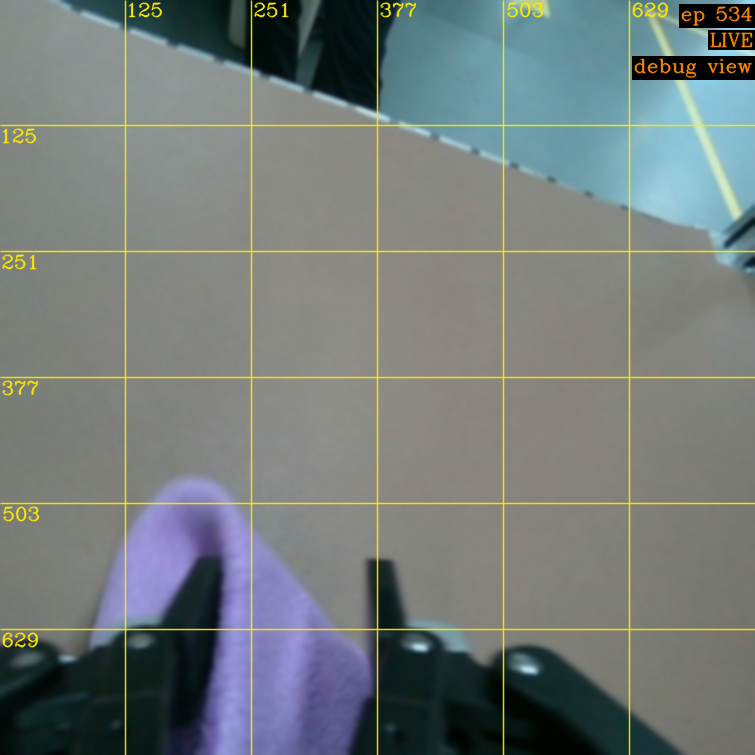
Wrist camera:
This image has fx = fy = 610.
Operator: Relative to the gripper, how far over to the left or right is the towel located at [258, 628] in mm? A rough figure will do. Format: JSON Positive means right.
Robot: {"right_mm": -8}
